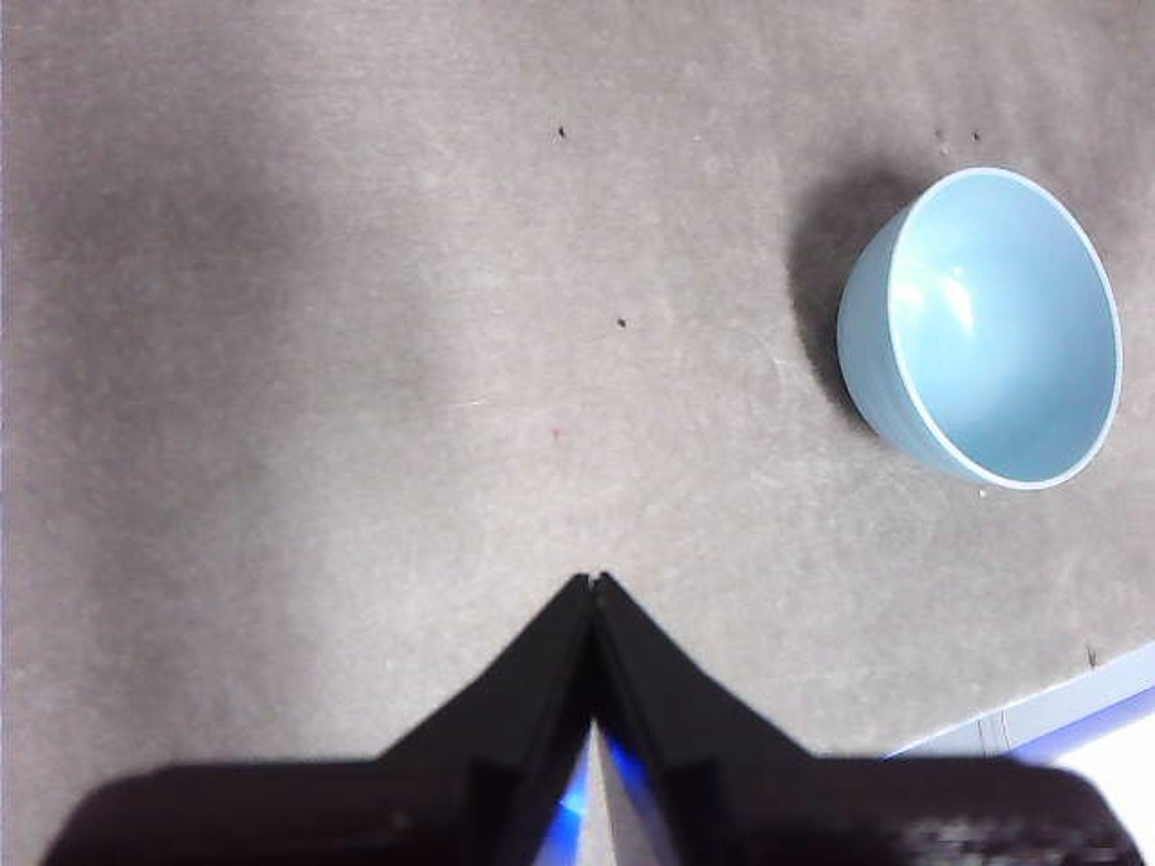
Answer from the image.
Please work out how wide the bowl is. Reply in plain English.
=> That'd be about 4.5 inches.
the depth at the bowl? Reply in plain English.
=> About 14.2 inches from the camera.
